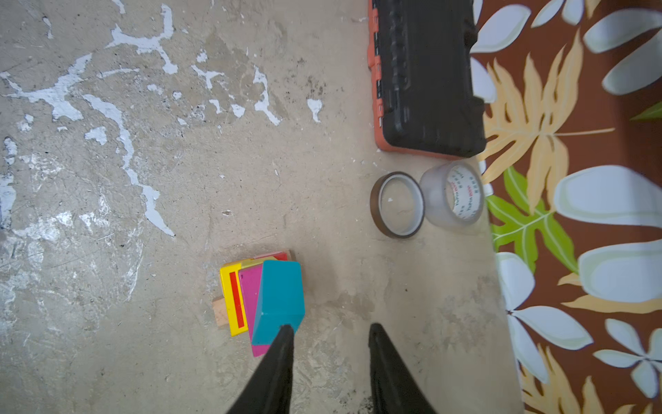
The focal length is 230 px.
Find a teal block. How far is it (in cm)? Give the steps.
Location: (281, 308)
Opposite edges: (257, 301), (304, 307)
Size in pixels = sqrt((304 - 257)^2 + (307 - 301)^2) = 47 px
Real size ≈ 3.3 cm
Depth = focal length * real size / size in pixels = 230 * 3.3 / 47 = 16.1 cm
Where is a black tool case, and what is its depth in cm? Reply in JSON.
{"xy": [428, 109], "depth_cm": 31.9}
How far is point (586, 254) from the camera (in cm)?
36.0
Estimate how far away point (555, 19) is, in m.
0.357
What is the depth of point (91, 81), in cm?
21.7
